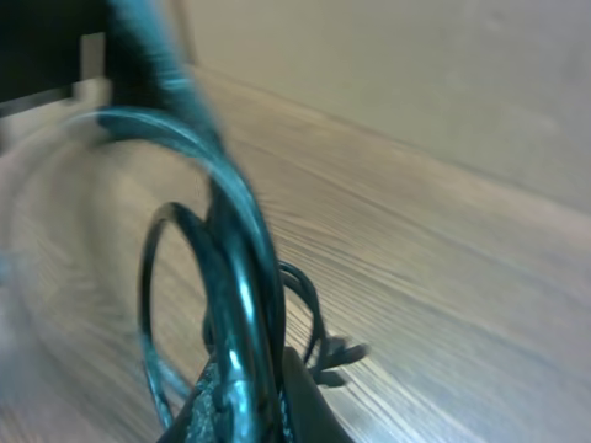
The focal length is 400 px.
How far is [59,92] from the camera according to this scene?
0.178 metres

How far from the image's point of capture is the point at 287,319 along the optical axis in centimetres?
48.4

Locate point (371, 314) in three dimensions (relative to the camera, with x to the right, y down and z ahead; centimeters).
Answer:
(8.9, 11.1, 48.3)

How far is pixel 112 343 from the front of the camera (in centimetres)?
47.3

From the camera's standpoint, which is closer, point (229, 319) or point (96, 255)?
point (229, 319)

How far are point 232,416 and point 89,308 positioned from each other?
529 millimetres

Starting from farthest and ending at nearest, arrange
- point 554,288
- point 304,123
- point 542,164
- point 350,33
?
point 304,123 → point 350,33 → point 542,164 → point 554,288

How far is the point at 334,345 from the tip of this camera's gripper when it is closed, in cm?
38.2

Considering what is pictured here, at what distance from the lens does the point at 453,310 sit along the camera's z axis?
0.481 metres

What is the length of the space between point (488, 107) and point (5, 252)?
770 millimetres

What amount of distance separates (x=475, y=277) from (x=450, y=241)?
63 millimetres

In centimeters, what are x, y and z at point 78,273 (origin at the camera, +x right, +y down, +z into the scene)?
(-31.4, 7.6, 55.7)

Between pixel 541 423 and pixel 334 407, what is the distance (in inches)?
7.57

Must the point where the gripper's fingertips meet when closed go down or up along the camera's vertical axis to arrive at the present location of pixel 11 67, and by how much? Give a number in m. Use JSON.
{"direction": "up", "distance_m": 0.098}

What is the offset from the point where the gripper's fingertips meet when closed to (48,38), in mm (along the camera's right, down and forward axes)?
(-96, -110, 63)

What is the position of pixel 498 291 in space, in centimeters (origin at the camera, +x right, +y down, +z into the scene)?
(24.3, 8.4, 49.6)

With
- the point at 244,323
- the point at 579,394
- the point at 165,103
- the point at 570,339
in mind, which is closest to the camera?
the point at 244,323

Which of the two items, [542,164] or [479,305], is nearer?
[479,305]

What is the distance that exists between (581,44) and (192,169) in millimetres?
584

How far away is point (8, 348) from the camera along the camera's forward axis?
475mm

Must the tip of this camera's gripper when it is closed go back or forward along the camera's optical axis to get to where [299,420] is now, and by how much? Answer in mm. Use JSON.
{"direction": "back", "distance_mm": 33}

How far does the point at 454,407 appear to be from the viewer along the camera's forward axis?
1.321 feet

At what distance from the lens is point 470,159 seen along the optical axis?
660 millimetres

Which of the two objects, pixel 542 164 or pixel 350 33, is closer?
pixel 542 164

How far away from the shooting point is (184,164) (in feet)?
2.407

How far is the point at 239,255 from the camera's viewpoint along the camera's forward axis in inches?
3.67

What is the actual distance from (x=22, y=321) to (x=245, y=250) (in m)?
0.552
